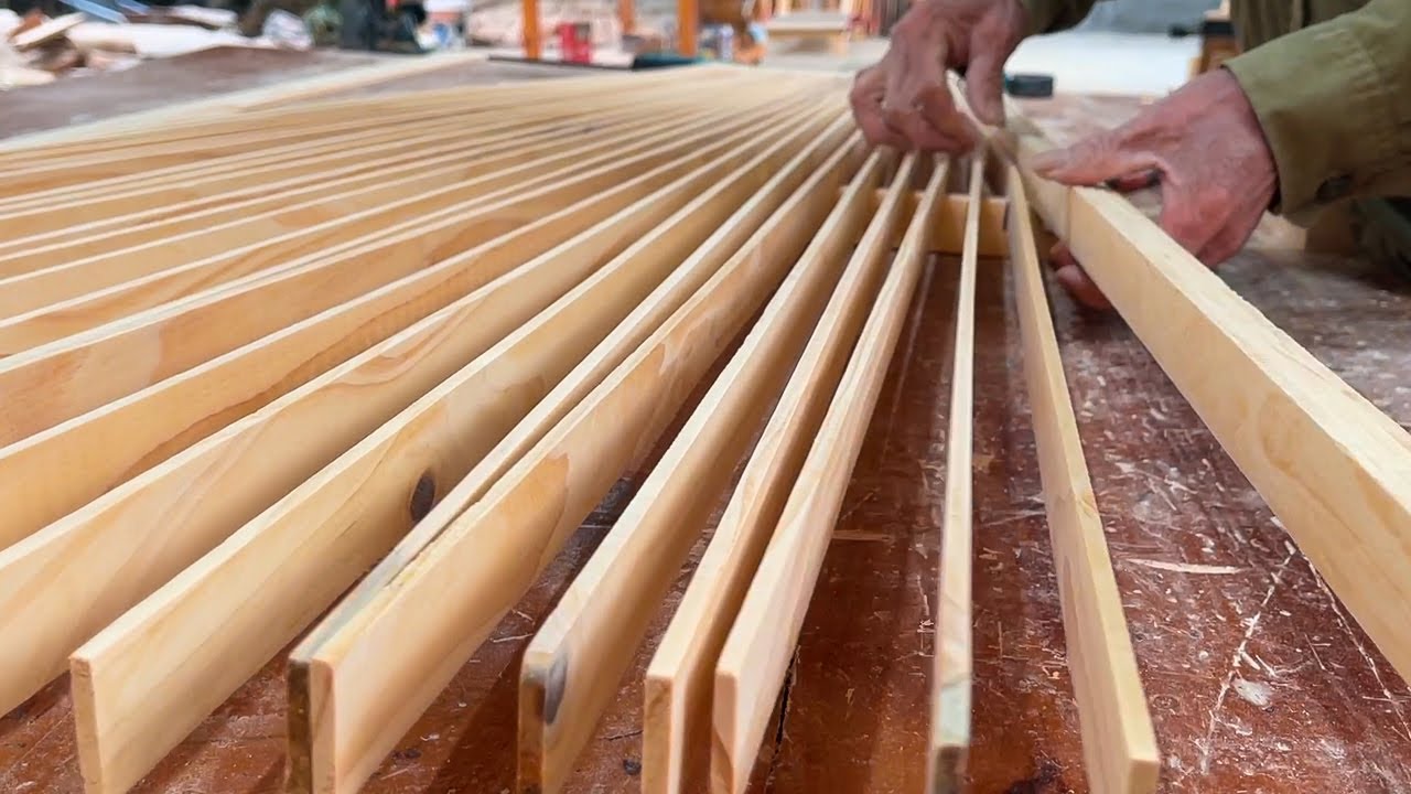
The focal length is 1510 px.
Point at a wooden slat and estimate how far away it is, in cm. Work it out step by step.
Position in the image: (1079, 547)
Endpoints: (1012, 165), (1130, 793)
Size in the image = sqrt((1130 - 1012)**2 + (793 - 165)**2) = 639 px
Physical size ~ 25.6 cm
Depth = focal length * physical size / size in the image = 1510 * 25.6 / 639 = 60.5 cm
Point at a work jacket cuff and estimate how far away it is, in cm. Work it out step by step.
Position in the image: (1320, 114)
Endpoints: (1299, 31), (1342, 199)
Size in the image = sqrt((1342 - 1299)**2 + (199 - 31)**2) = 173 px
Physical size ~ 10.3 cm
Depth = focal length * physical size / size in the image = 1510 * 10.3 / 173 = 89.9 cm
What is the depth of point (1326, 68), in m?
0.891
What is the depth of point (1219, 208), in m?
0.928
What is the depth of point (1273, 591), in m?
0.718
